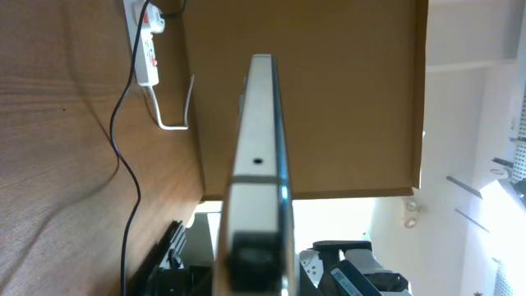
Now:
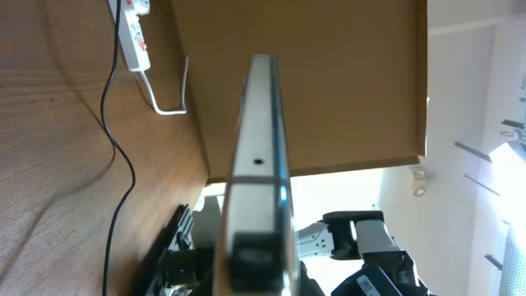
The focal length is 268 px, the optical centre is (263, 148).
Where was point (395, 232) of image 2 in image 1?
[385, 263]
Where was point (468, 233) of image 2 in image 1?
[458, 268]
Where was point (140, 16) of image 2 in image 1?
[154, 34]
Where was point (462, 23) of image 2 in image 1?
[456, 63]
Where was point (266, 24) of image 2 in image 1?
[273, 50]
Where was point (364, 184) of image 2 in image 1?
[356, 212]
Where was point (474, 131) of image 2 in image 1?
[466, 166]
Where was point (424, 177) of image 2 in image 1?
[416, 208]
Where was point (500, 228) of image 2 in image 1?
[490, 266]
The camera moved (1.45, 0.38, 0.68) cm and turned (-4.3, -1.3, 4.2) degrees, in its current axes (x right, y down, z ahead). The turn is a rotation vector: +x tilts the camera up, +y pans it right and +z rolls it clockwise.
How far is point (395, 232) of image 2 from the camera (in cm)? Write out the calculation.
In image 1: (385, 263)
Lens distortion: small
Without the rotation = (385, 263) rotated by (4.3, 1.3, -4.2) degrees = (396, 232)
Parallax in x = 396 − 395 = 1 px, too small to triangulate
Estimated depth ≈ 315.2 cm
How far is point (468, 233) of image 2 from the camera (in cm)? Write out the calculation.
In image 1: (458, 268)
Lens distortion: small
Without the rotation = (458, 268) rotated by (4.3, 1.3, -4.2) degrees = (469, 232)
Parallax in x = 469 − 468 = 1 px, too small to triangulate
Estimated depth ≈ 311.2 cm
